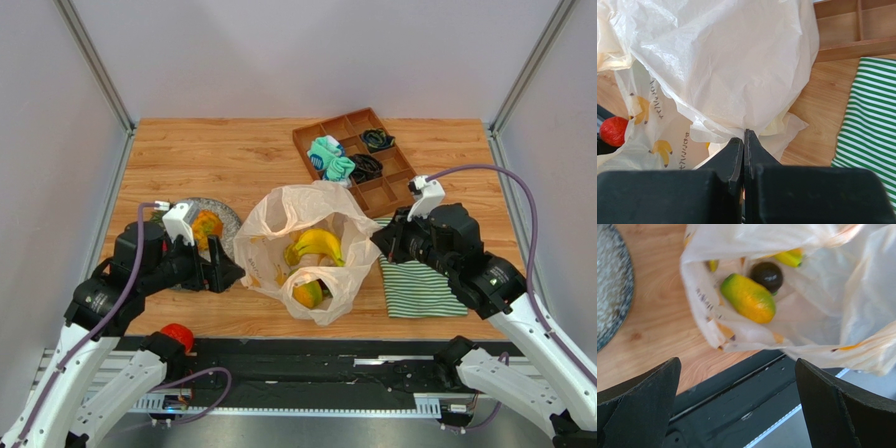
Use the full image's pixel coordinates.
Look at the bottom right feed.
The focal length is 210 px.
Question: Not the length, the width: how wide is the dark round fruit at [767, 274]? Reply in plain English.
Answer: Maybe 2.2 inches.

